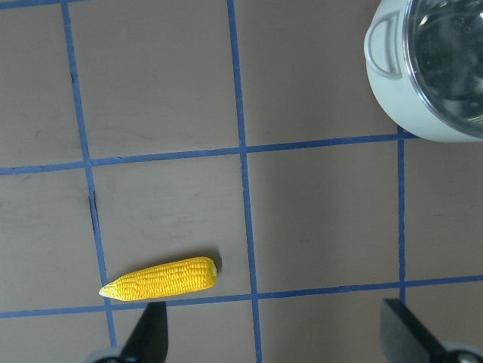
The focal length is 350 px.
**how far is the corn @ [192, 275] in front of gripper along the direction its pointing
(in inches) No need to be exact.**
13 inches

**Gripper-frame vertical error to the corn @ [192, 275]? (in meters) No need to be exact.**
down: 0.11 meters

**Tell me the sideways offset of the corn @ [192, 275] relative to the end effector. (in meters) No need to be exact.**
left: 0.09 meters

